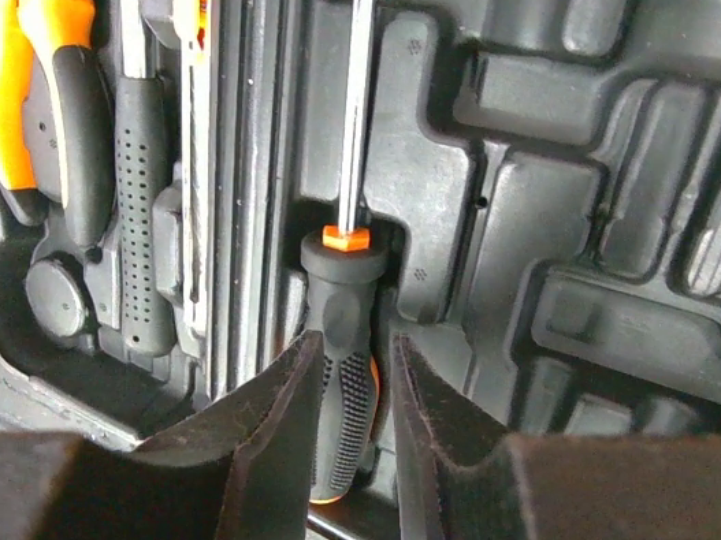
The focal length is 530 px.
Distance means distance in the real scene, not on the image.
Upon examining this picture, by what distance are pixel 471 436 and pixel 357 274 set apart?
0.07 m

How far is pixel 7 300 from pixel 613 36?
10.24 inches

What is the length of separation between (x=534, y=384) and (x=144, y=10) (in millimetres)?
154

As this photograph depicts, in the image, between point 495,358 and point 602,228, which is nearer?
point 602,228

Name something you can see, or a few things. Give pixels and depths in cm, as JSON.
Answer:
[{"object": "screwdriver", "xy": [339, 311], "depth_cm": 15.1}]

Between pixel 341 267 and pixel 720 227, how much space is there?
8.9 cm

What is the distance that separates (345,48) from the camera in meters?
0.14

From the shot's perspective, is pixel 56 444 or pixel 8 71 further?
pixel 8 71

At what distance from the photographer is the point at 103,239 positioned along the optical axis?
20.8 centimetres

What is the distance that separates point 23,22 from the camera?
17.9 cm

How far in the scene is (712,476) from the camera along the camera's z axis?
3.1 centimetres

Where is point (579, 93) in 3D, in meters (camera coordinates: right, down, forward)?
(0.053, -0.043, 0.128)

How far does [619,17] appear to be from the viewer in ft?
0.38

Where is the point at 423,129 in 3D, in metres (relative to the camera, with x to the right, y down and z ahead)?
(0.016, -0.035, 0.133)

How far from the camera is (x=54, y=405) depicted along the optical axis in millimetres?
297

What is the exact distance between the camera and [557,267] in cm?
13.2

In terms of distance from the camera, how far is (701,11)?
11.3cm

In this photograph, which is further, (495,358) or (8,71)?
(8,71)
